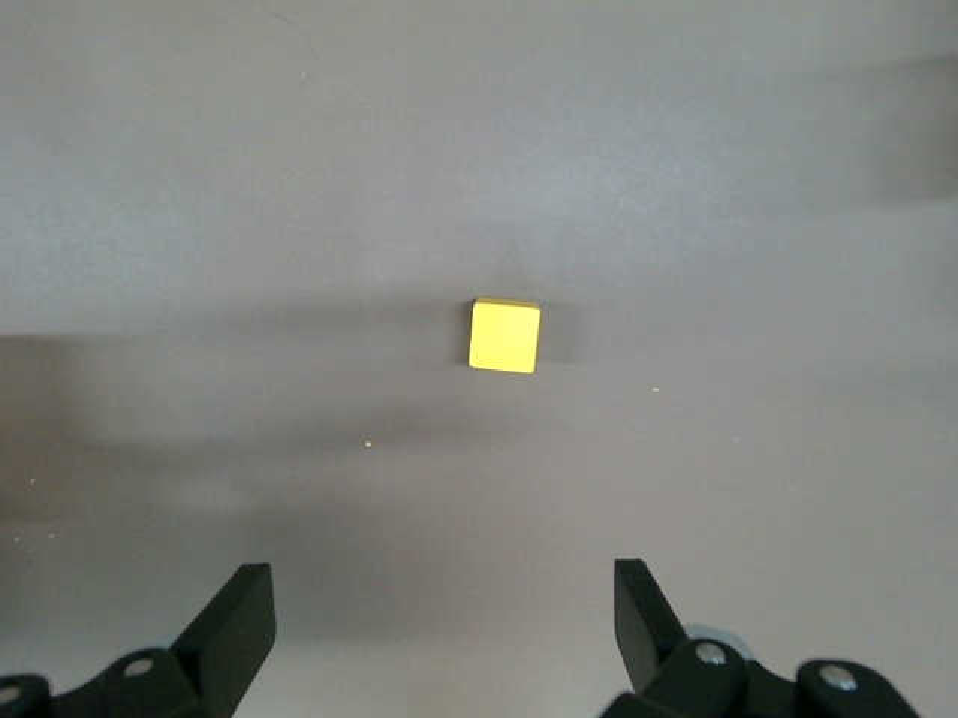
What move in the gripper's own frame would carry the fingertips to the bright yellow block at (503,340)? You'd move 2.9 centimeters right, 4.4 centimeters up and 27.6 centimeters forward.
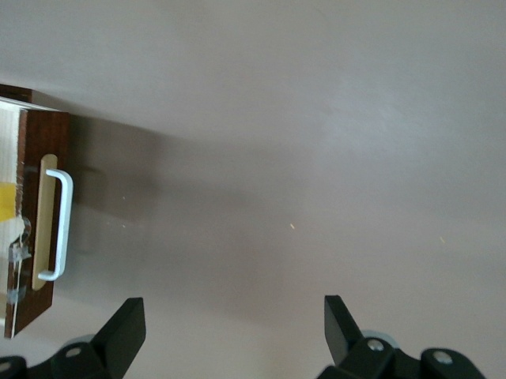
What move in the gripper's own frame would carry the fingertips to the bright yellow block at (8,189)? You'd move 33.8 centimeters left, 3.1 centimeters up and 27.7 centimeters forward.
